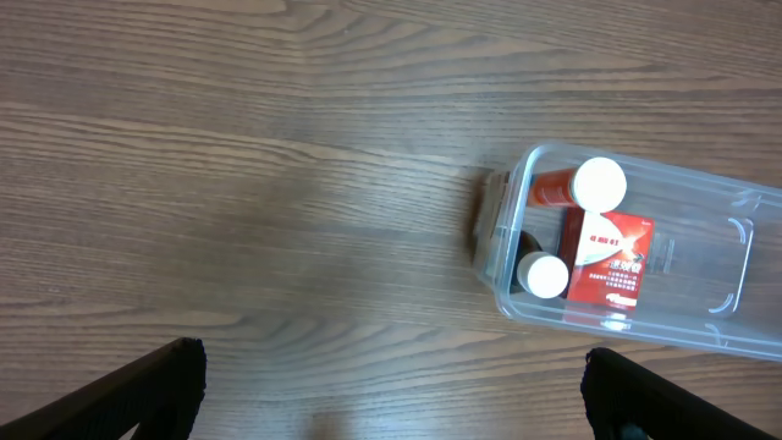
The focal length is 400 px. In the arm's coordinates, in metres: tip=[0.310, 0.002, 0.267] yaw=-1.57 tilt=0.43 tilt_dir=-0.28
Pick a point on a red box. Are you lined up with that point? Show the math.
Red box: at (606, 238)
Spot straight below the gripper: (353, 244)
Offset right in the picture ≈ 0.225 m
Offset up in the picture ≈ 0.010 m
Picture right, in the arm's axes = (cos(yaw), sin(yaw)) = (cos(-1.57), sin(-1.57)) = (0.001, -1.000)
Picture up, in the arm's axes = (-sin(yaw), cos(yaw)) = (1.000, 0.001)
Move = offset right × picture right + offset up × picture up = 0.225 × (0.001, -1.000) + 0.010 × (1.000, 0.001) = (0.010, -0.225) m
Goal = tip + move = (0.310, 0.002) + (0.010, -0.225) = (0.320, -0.223) m
Distance to move = √(0.010² + (-0.225)²) = 0.225 m
Lined up (within 0.02 m)? 0.225 ≥ 0.02, so no
